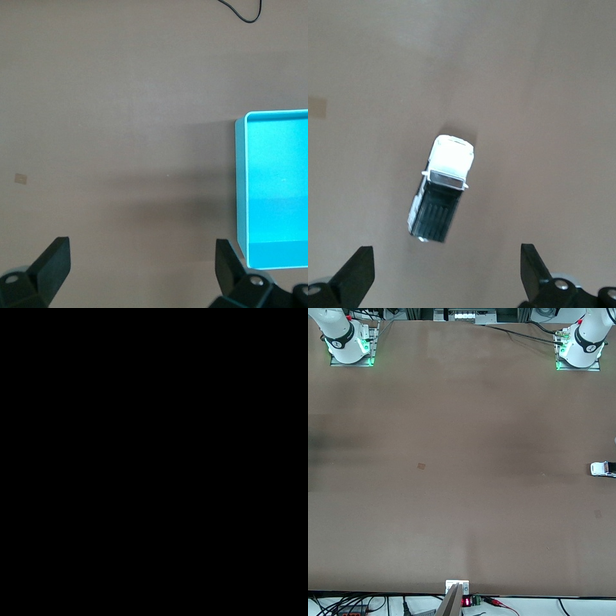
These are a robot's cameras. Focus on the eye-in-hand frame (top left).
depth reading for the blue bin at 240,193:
54.7 centimeters
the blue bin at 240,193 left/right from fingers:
Right 18.9 centimeters
